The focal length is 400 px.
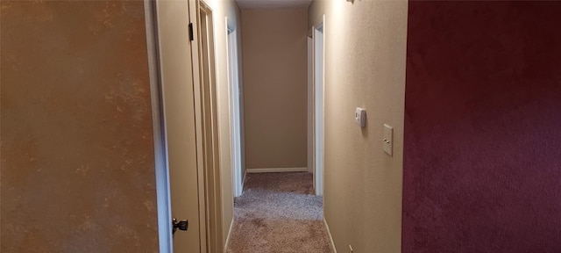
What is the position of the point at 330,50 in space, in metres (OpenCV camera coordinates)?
(0.36, -0.55, 2.89)

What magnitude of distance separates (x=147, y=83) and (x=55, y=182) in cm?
41

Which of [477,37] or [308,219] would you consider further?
[308,219]

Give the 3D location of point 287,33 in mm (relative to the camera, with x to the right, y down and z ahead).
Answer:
(80, -1126, 4816)

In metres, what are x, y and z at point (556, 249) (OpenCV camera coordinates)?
(0.94, 0.42, 1.35)

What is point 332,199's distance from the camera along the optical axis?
2928 mm

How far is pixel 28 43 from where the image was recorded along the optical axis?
112 centimetres

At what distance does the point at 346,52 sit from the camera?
86.1 inches

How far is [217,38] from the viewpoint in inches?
108

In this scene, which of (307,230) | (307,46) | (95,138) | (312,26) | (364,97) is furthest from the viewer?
(307,46)

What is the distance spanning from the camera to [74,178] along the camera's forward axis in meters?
1.18

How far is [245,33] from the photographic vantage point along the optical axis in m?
4.81

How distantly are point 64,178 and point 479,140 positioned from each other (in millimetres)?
1288

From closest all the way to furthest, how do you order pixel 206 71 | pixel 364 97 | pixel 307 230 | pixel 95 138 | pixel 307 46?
pixel 95 138 < pixel 364 97 < pixel 206 71 < pixel 307 230 < pixel 307 46

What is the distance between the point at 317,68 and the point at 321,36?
0.32m

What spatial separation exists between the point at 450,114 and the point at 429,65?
0.57 feet

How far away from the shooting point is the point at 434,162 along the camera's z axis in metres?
1.27

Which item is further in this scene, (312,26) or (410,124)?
(312,26)

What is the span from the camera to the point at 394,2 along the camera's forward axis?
51.4 inches

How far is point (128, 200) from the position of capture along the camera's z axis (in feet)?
3.89

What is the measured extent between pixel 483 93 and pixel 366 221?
2.75 feet

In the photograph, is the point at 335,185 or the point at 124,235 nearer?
the point at 124,235

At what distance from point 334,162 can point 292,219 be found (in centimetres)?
103
